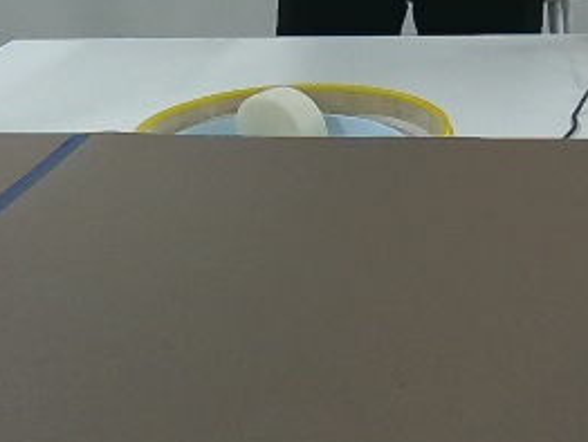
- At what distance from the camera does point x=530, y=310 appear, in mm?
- 369 millimetres
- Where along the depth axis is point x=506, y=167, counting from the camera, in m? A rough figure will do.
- 0.50 metres
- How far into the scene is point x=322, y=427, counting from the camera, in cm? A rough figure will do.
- 31 centimetres
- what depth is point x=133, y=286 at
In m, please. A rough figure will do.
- 0.41 metres
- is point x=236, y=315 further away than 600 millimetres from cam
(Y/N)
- N
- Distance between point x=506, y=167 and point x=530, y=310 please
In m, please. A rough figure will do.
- 0.15 metres
